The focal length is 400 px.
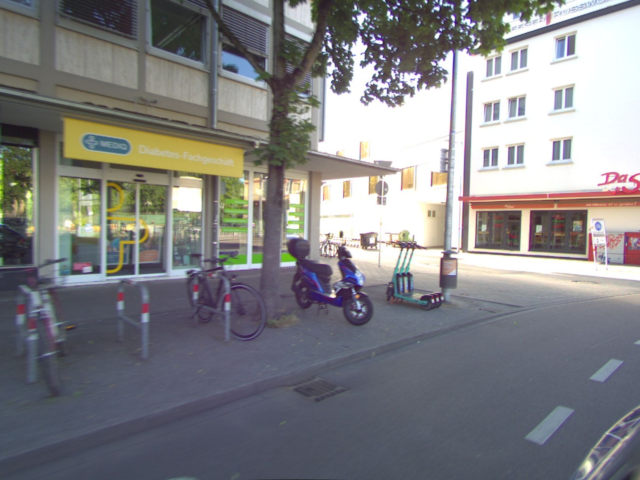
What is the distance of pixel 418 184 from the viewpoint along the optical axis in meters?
31.9

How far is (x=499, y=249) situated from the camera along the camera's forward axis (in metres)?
25.7

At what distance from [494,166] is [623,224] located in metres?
7.32

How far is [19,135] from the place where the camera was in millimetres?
6948

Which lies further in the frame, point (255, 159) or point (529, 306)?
point (529, 306)

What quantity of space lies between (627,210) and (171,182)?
74.4 feet

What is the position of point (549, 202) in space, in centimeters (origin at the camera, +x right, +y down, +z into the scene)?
(1301, -209, 2334)

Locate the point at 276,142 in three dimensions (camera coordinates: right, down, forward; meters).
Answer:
(-0.61, -1.30, 5.44)

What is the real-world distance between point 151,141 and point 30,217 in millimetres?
2793

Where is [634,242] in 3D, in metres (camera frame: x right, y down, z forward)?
(15.66, 0.10, 20.76)

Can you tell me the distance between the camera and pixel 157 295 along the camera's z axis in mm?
7195

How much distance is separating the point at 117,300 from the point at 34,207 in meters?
2.66

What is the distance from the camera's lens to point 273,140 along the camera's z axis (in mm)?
5507

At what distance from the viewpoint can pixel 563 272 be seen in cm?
1500

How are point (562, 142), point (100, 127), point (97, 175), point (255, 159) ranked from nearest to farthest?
point (255, 159) < point (100, 127) < point (97, 175) < point (562, 142)

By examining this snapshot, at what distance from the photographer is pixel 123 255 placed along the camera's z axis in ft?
29.6

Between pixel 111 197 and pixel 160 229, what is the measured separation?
540 centimetres

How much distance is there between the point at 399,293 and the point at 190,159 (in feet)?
16.1

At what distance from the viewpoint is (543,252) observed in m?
23.9

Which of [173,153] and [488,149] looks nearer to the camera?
[173,153]

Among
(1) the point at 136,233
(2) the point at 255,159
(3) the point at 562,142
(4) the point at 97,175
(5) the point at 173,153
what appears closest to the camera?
(2) the point at 255,159

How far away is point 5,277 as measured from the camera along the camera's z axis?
7078 mm

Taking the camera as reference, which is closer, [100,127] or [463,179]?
[100,127]
